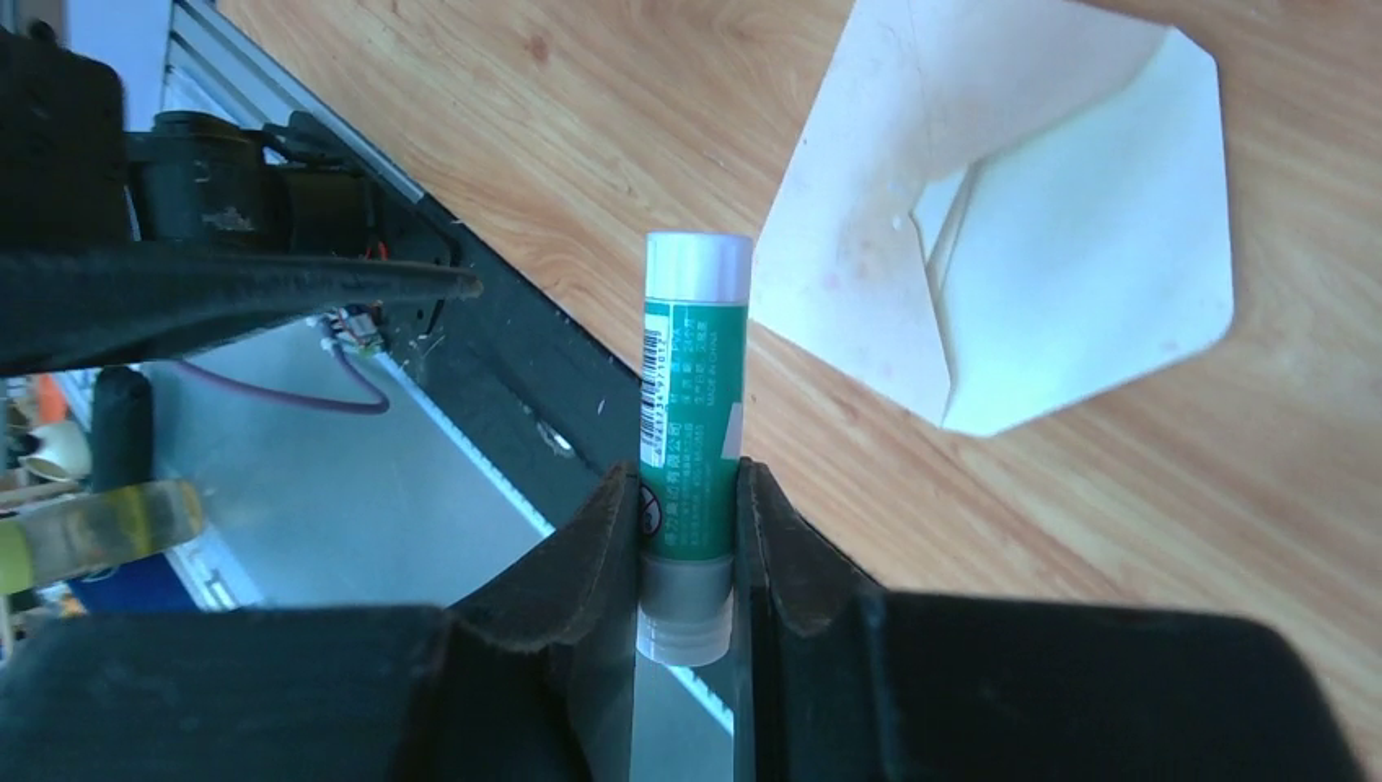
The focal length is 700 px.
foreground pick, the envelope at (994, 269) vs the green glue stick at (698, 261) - the green glue stick
